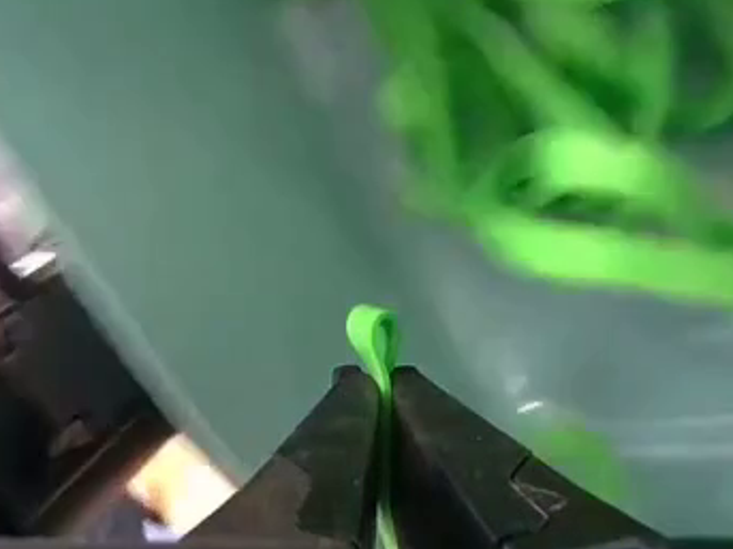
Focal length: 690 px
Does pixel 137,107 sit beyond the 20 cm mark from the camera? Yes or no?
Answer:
No
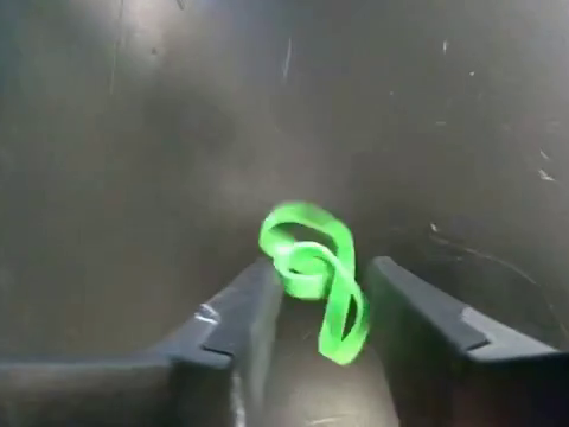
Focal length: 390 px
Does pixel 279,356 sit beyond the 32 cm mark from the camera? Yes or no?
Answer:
No
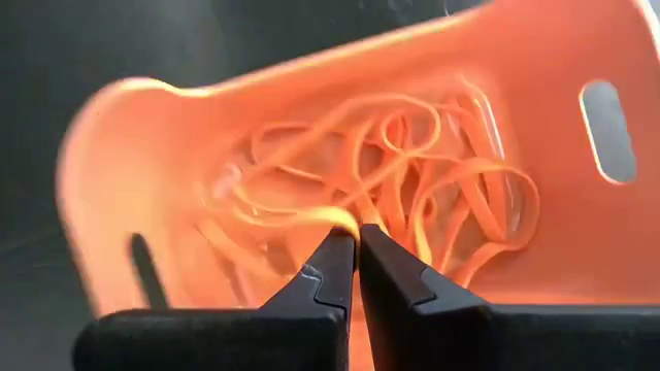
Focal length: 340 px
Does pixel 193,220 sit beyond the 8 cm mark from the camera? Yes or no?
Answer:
Yes
